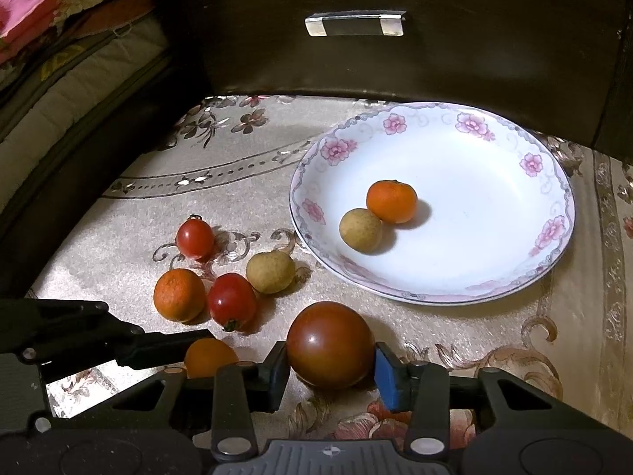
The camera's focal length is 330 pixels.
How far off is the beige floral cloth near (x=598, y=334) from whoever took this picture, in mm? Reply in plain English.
140mm or so.
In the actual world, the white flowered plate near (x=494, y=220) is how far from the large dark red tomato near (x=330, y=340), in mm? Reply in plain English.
About 136mm, straight-line.
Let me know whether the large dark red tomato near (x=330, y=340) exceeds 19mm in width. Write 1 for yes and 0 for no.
1
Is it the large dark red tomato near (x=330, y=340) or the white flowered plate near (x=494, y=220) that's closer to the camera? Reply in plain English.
The large dark red tomato is nearer.
